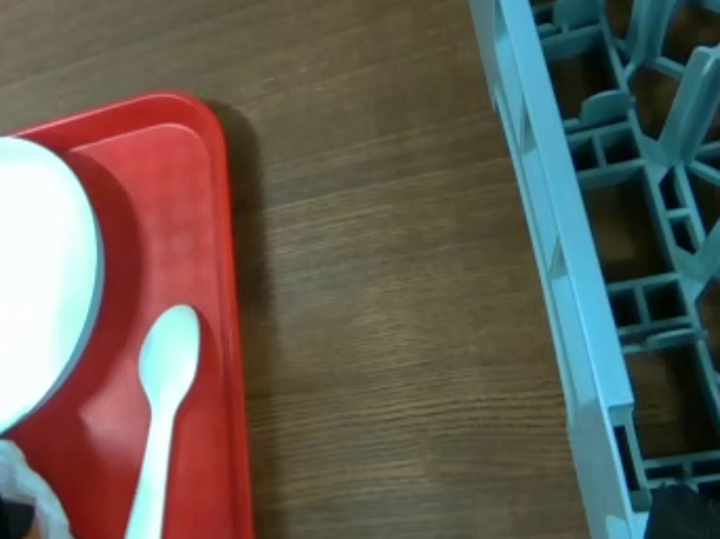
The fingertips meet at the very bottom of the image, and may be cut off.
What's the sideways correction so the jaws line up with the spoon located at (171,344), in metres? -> 0.077 metres to the left
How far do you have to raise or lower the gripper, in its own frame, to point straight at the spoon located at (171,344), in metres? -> 0.109 metres down
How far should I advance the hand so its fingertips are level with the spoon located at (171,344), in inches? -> 8.9 inches
